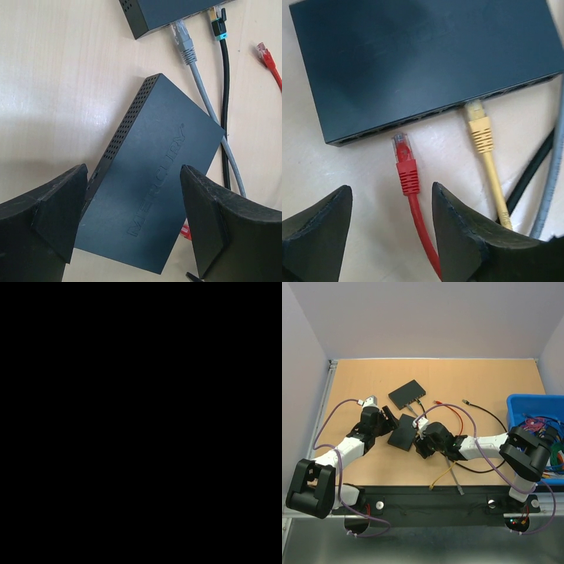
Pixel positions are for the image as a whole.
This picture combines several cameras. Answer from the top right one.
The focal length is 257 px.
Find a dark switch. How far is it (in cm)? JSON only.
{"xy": [425, 58], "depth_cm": 16.3}
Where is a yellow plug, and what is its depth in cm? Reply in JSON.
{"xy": [476, 119], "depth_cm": 17.1}
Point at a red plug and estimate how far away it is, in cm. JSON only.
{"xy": [405, 162], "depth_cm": 17.6}
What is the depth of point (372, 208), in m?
0.183
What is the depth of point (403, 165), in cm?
17.6
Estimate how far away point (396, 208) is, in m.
0.181
